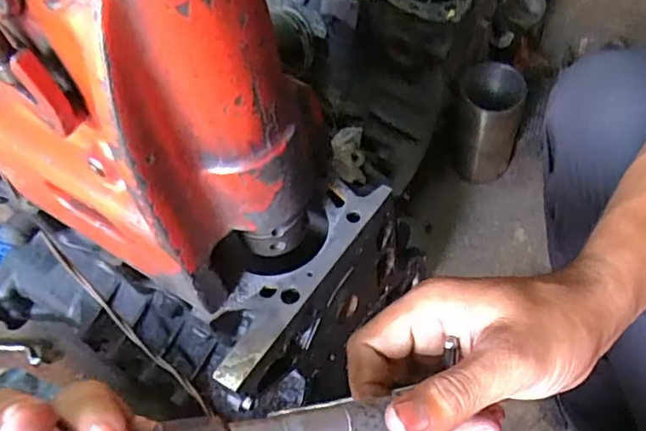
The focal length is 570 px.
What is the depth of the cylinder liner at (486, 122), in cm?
87.9
